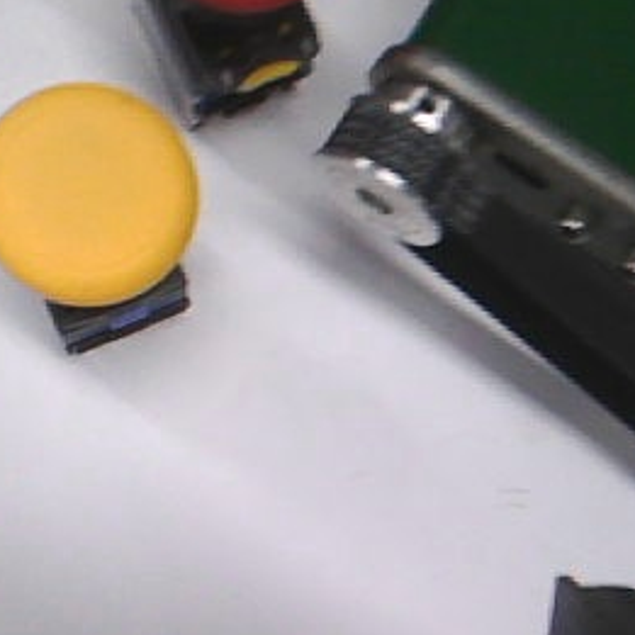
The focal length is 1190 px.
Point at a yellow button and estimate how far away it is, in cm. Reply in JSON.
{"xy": [83, 173], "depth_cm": 20.0}
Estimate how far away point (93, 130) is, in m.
0.201
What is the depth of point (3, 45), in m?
0.276
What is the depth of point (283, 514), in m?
0.270
